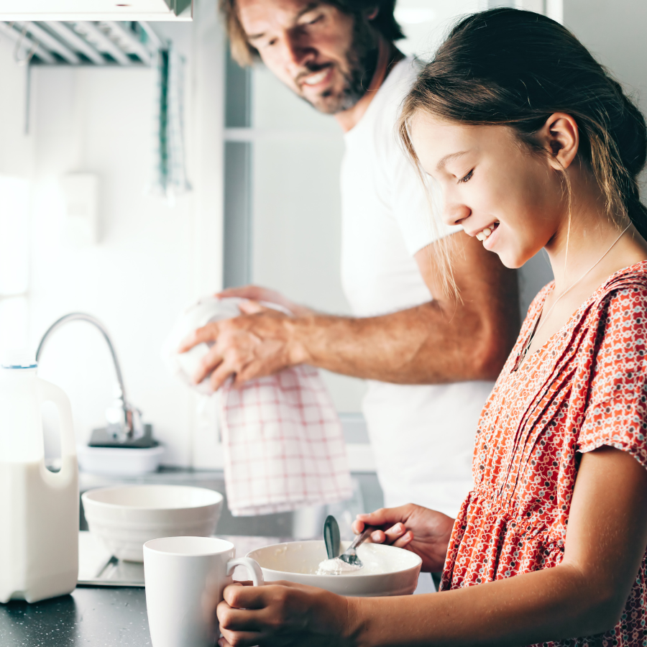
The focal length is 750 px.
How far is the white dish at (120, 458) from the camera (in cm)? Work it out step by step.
Edges: (78, 460), (160, 460)
Physical size ≈ 21.9 cm
Size in pixels = 160 - 78 = 82 px
Distance = focal length * physical size / size in pixels = 750 * 21.9 / 82 = 200.3 cm
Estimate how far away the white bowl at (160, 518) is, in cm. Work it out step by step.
Edges: (82, 506), (221, 506)
Physical size ≈ 17.8 cm
Size in pixels = 221 - 82 = 139 px
Distance = focal length * physical size / size in pixels = 750 * 17.8 / 139 = 96.0 cm
